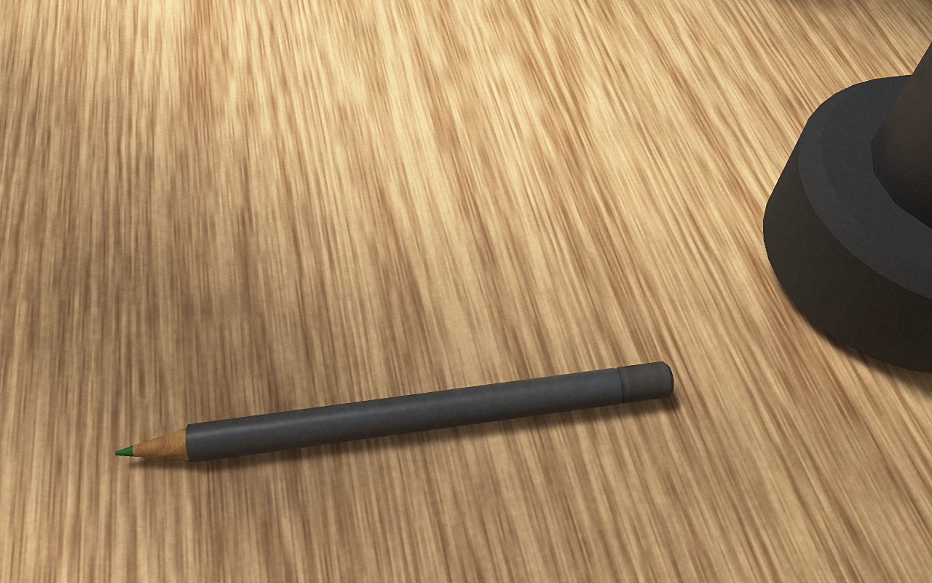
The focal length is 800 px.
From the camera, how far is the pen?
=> 18.1 cm.
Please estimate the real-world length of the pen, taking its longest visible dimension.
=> 12.8 cm.
